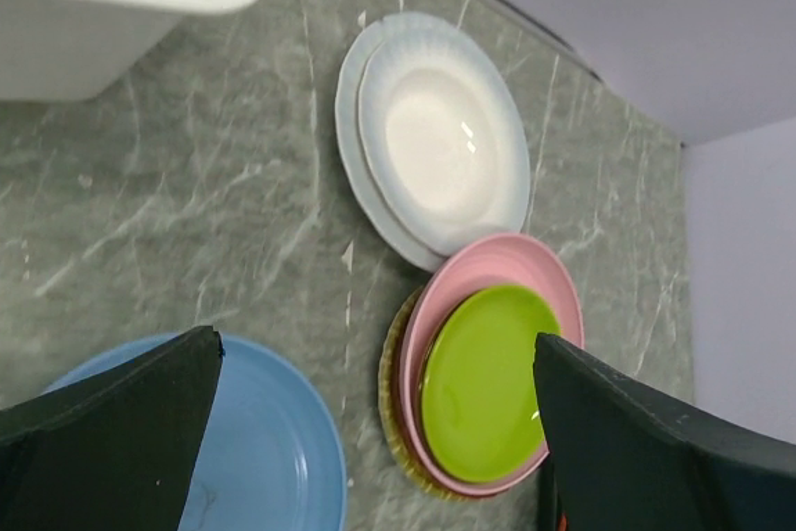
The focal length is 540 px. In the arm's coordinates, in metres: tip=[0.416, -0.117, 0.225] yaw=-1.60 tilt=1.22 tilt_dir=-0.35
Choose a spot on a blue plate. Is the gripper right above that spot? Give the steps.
Blue plate: pixel (263, 517)
Where the gripper would land: (149, 368)
Error right in the image ≈ 0.076 m
Error up in the image ≈ -0.089 m
Image right, in the arm's axes = (cos(yaw), sin(yaw)) = (cos(-1.60), sin(-1.60)) = (-0.029, -1.000)
Image up, in the arm's axes = (-sin(yaw), cos(yaw)) = (1.000, -0.029)
Move = error right * image right + error up * image up = 0.076 * (-0.029, -1.000) + (-0.089) * (1.000, -0.029) = (-0.091, -0.073) m
Goal = tip + move = (0.416, -0.117) + (-0.091, -0.073) = (0.325, -0.190) m
Length of the move = sqrt((-0.091)^2 + (-0.073)^2) = 0.117 m
Lined up (within 0.02 m)? 0.117 >= 0.02, so no
